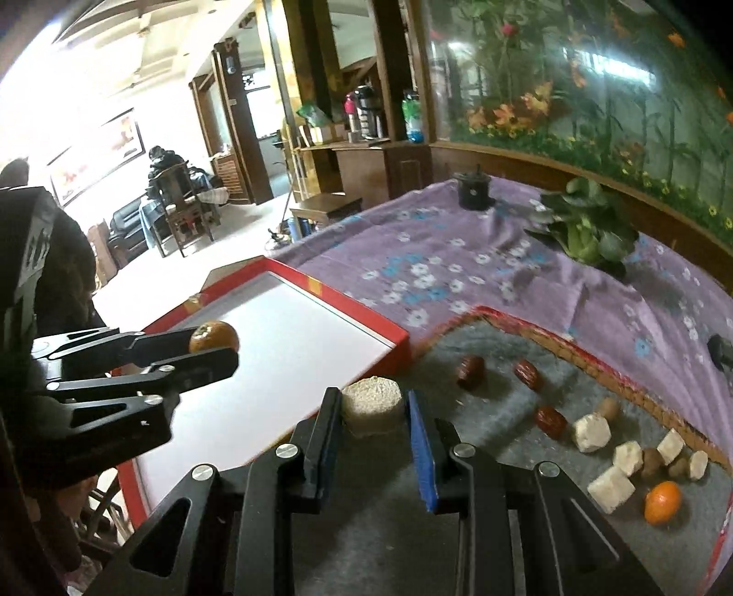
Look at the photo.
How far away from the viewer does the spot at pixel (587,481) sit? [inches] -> It's 5.2 inches away.
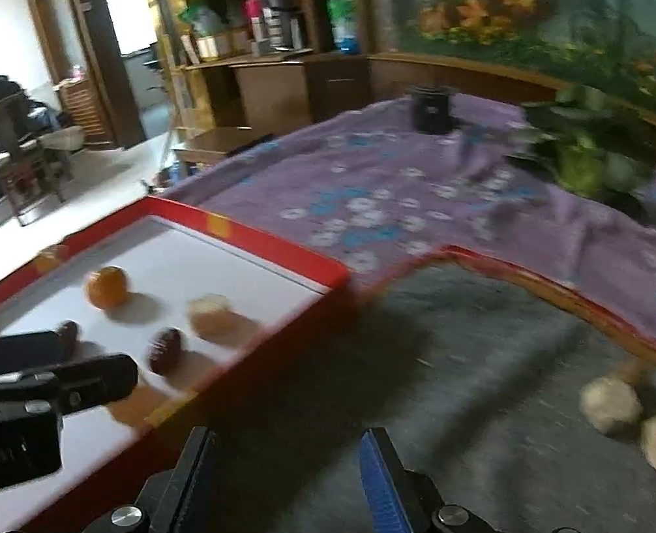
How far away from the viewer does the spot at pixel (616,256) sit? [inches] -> It's 11.1 inches away.
